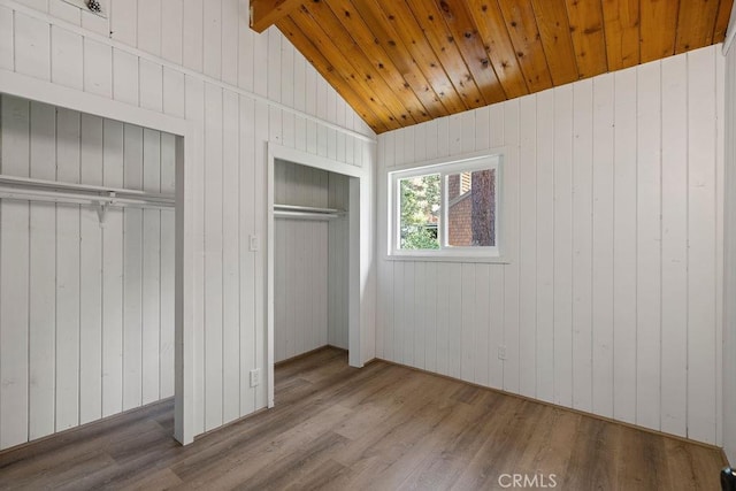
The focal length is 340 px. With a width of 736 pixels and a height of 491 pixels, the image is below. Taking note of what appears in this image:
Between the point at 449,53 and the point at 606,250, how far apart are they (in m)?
1.90

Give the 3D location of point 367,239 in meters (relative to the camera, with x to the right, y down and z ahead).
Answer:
(-0.01, -0.06, 3.69)

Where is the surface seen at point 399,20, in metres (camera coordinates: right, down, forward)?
(0.23, -1.65, 2.46)

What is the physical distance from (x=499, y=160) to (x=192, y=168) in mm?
2485

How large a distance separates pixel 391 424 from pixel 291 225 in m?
2.35

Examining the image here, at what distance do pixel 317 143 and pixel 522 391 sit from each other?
2.82 meters

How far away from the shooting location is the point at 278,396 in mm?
2918

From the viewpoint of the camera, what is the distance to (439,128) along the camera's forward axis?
10.9ft

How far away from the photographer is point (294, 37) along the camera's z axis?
2861 mm

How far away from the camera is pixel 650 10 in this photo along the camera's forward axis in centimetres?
203

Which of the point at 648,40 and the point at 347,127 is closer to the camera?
the point at 648,40

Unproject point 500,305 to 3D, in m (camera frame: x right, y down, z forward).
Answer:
(1.16, 0.52, 2.95)

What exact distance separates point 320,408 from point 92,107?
98.2 inches

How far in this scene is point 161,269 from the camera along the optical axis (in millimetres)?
2846

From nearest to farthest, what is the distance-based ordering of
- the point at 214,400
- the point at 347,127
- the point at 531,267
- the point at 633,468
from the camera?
the point at 633,468 → the point at 214,400 → the point at 531,267 → the point at 347,127

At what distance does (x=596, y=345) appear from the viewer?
8.27 feet

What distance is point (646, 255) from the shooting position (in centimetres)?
234

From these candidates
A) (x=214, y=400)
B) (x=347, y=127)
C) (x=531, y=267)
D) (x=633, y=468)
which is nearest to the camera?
(x=633, y=468)

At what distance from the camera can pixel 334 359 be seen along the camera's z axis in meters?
3.87

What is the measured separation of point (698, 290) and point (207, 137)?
3.41 meters

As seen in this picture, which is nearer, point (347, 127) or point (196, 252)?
point (196, 252)

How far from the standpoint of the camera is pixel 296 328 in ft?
13.0

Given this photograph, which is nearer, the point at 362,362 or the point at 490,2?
the point at 490,2
